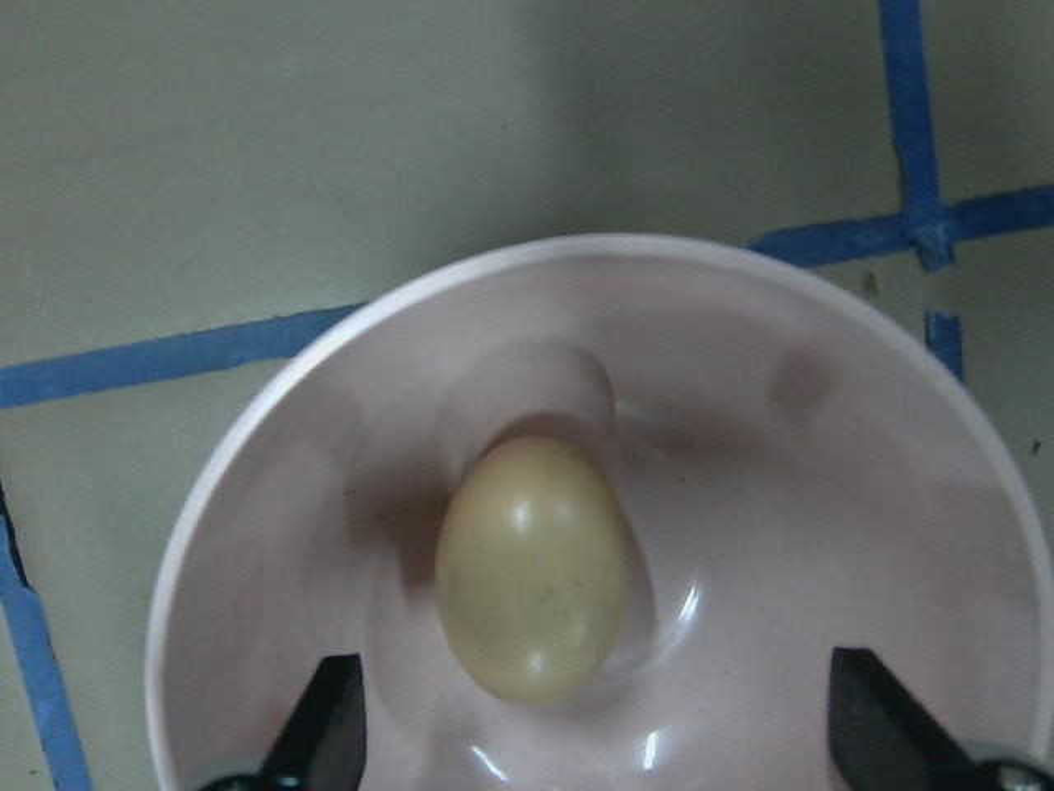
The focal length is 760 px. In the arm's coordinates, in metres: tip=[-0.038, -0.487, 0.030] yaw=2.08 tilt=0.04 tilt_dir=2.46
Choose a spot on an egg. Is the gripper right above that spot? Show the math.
Egg: at (532, 552)
Going straight down, the gripper lands at: (590, 672)
Gap right in the image ≈ -0.012 m
Gap up in the image ≈ 0.026 m
Image right, in the arm's axes = (cos(yaw), sin(yaw)) = (cos(2.08), sin(2.08)) = (-0.487, 0.873)
Image up, in the arm's axes = (-sin(yaw), cos(yaw)) = (-0.873, -0.487)
Move = gap right × image right + gap up × image up = -0.012 × (-0.487, 0.873) + 0.026 × (-0.873, -0.487) = (-0.017, -0.023) m
New position = tip + move = (-0.038, -0.487) + (-0.017, -0.023) = (-0.055, -0.510) m
Length of the move = √((-0.017)² + (-0.023)²) = 0.029 m
Lined up (within 0.02 m)? 0.029 ≥ 0.02, so no
